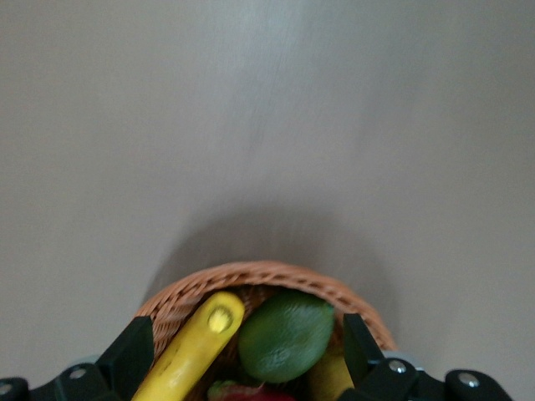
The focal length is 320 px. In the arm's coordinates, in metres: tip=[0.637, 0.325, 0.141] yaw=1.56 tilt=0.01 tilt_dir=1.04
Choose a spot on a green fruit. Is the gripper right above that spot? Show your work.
Green fruit: pixel (284, 335)
Going straight down, the gripper lands at: (253, 270)
Error right in the picture ≈ 0.023 m
Error up in the picture ≈ -0.049 m
Picture right, in the arm's axes = (cos(yaw), sin(yaw)) = (cos(1.56), sin(1.56)) = (0.011, 1.000)
Picture up, in the arm's axes = (-sin(yaw), cos(yaw)) = (-1.000, 0.011)
Move = error right × picture right + error up × picture up = 0.023 × (0.011, 1.000) + (-0.049) × (-1.000, 0.011) = (0.049, 0.022) m
Goal = tip + move = (0.637, 0.325) + (0.049, 0.022) = (0.686, 0.347) m
Length of the move = √(0.049² + 0.022²) = 0.054 m
Lined up (within 0.02 m)? 0.054 ≥ 0.02, so no
